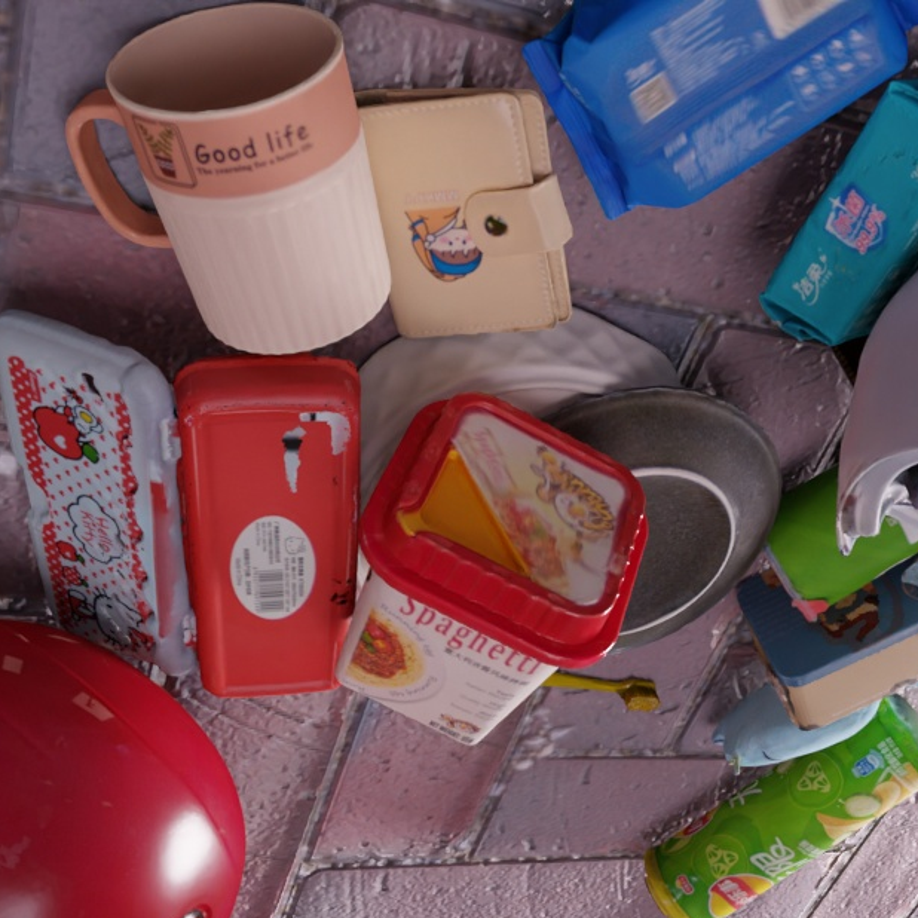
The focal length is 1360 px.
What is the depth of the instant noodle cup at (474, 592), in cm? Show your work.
Opposite edges: (562, 432), (418, 723)
Physical size ≈ 14.5 cm
Size in pixels = √((562 - 418)² + (723 - 432)²) = 325 px
Distance = focal length · physical size / size in pixels = 1360 · 14.5 / 325 = 60.7 cm
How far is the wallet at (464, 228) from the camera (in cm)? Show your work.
Opposite edges: (464, 88), (464, 335)
Physical size ≈ 10.4 cm
Size in pixels = 335 - 88 = 247 px
Distance = focal length · physical size / size in pixels = 1360 · 10.4 / 247 = 57.3 cm
